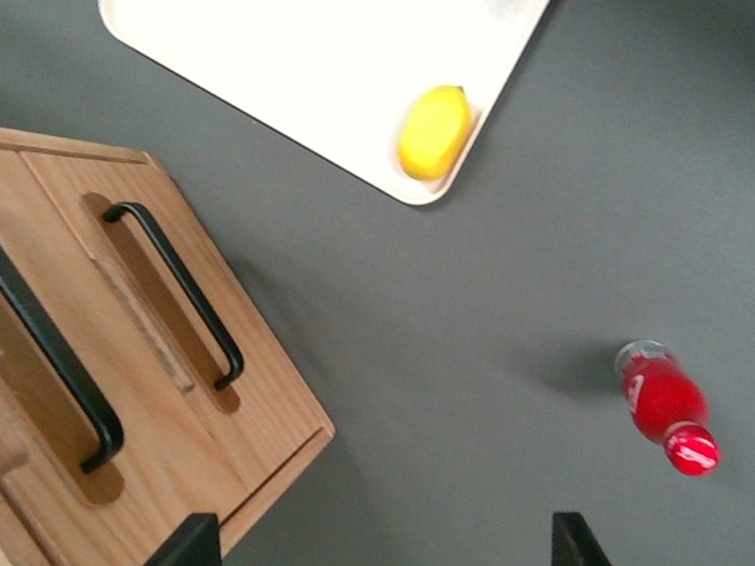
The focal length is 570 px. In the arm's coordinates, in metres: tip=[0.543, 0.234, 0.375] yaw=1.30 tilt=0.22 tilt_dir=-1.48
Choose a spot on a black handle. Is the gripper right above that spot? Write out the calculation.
Black handle: pixel (41, 329)
Going straight down, the gripper lands at: (491, 301)
Error right in the image ≈ -0.221 m
Error up in the image ≈ 0.025 m (measured in the arm's xy plane; from this camera angle, the point appears below the landing spot)
Image right, in the arm's axes = (cos(yaw), sin(yaw)) = (cos(1.30), sin(1.30)) = (0.267, 0.964)
Image up, in the arm's axes = (-sin(yaw), cos(yaw)) = (-0.964, 0.267)
Move = error right × image right + error up × image up = -0.221 × (0.267, 0.964) + 0.025 × (-0.964, 0.267) = (-0.083, -0.206) m
Target = tip + move = (0.543, 0.234) + (-0.083, -0.206) = (0.460, 0.028) m
Length of the move = √((-0.083)² + (-0.206)²) = 0.222 m
Lined up (within 0.02 m)? 0.222 ≥ 0.02, so no
